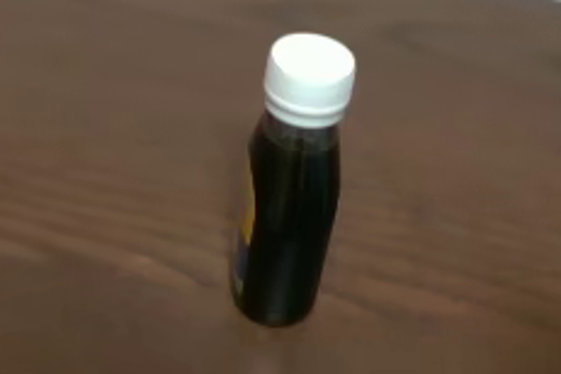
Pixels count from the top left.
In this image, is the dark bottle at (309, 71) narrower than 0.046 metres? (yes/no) Yes.
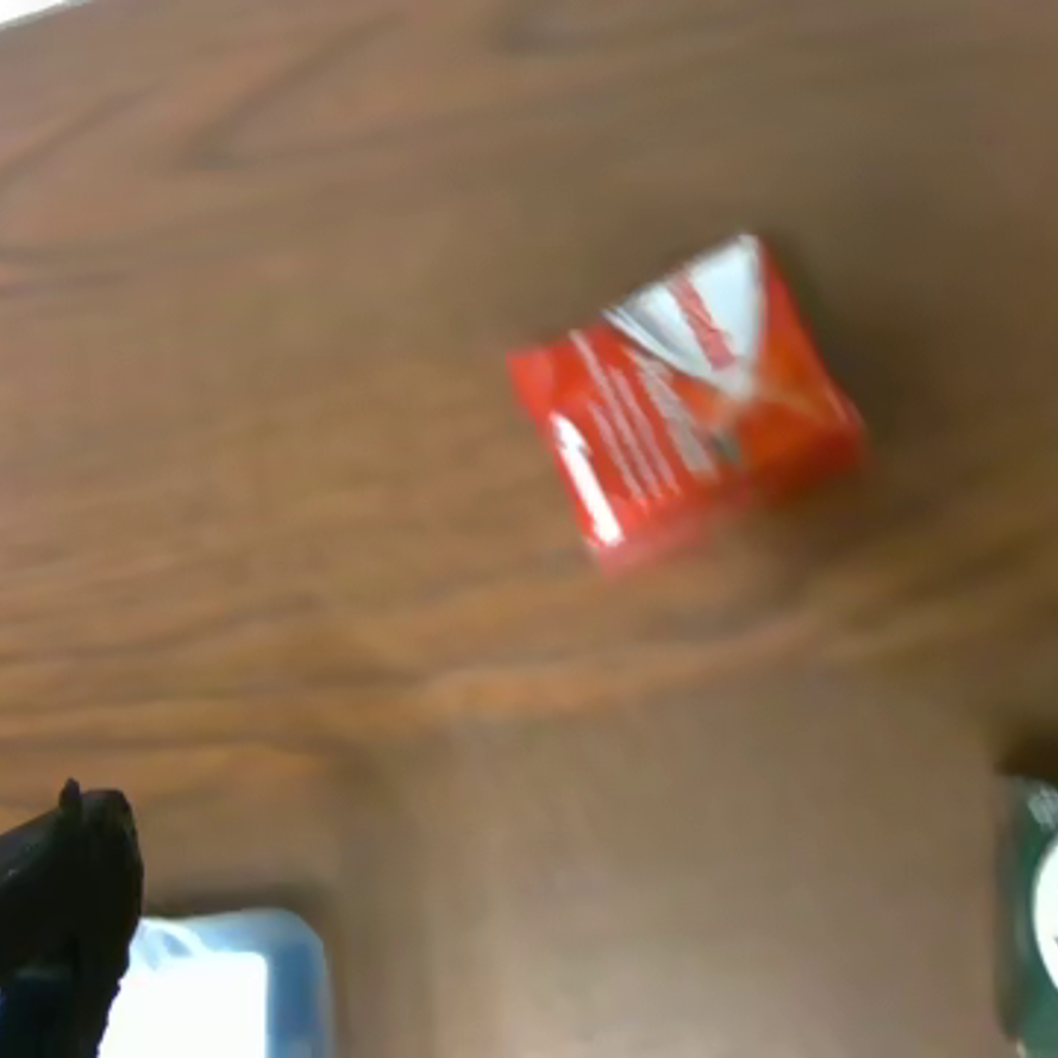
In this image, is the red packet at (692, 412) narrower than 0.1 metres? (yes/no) Yes.
